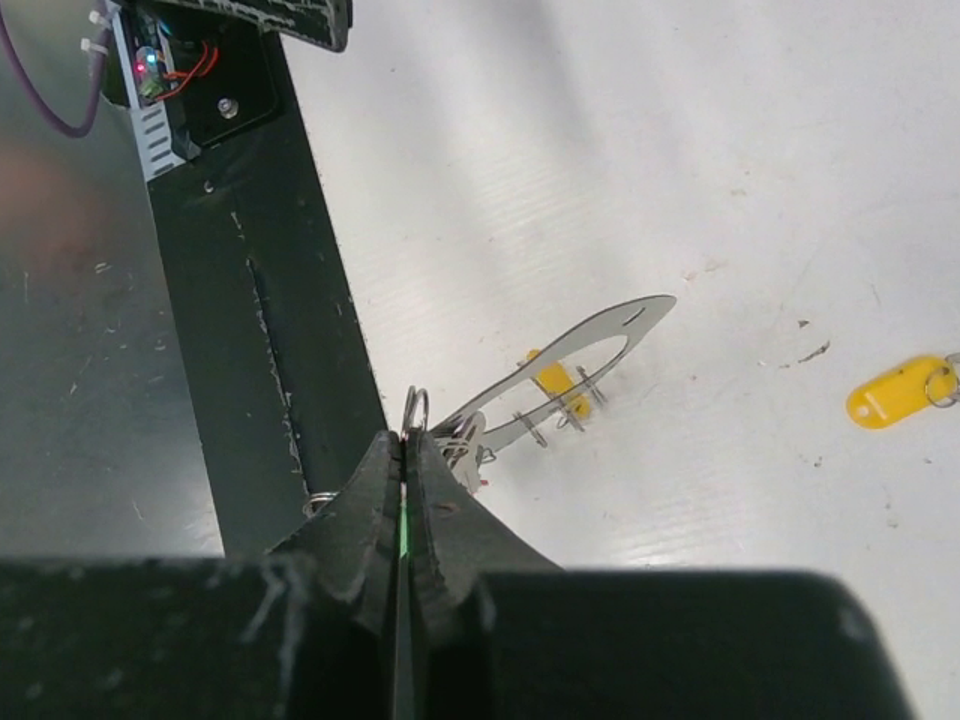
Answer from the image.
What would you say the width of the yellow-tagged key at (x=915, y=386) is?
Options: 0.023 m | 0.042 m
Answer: 0.023 m
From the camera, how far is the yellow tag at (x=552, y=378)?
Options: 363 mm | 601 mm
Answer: 363 mm
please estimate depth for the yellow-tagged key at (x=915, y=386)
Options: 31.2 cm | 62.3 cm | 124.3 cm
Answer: 31.2 cm
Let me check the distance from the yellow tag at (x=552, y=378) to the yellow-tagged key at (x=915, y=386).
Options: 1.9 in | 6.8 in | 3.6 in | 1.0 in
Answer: 6.8 in
